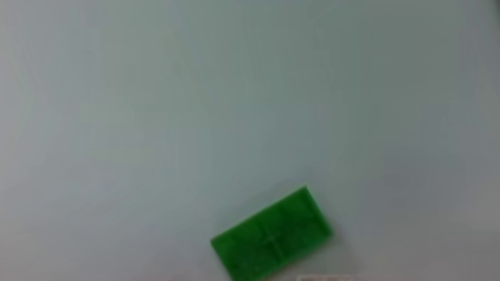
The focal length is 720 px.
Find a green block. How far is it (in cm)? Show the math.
Position in the image: (287, 229)
Edges: (225, 266), (320, 212)
Span in the image = sqrt((320 - 225)^2 + (266 - 212)^2) = 109 px
Physical span: about 3.2 cm
Distance = focal length * physical span / span in the image = 720 * 3.2 / 109 = 21.1 cm
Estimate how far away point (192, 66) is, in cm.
22.7
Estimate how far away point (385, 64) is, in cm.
23.0
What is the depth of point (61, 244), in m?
0.208
